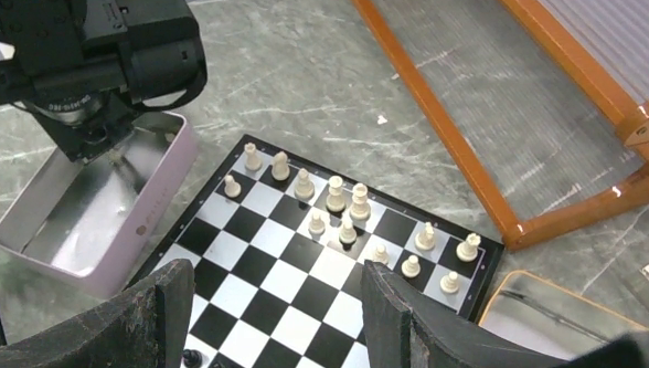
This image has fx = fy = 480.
<question>Distance of pixel (220, 212) from the lens in millimeters? Leave out the unit.</question>
<answer>460</answer>
<question>is pixel (114, 118) closer than 700 mm to the camera</question>
<answer>yes</answer>
<question>Which is the closer of the two, pixel (84, 9) or pixel (24, 206)?</question>
<answer>pixel (84, 9)</answer>
<question>How much more distant than pixel (645, 295) is pixel (50, 188) in millimeters? Leave out the unit.</question>
<answer>65</answer>
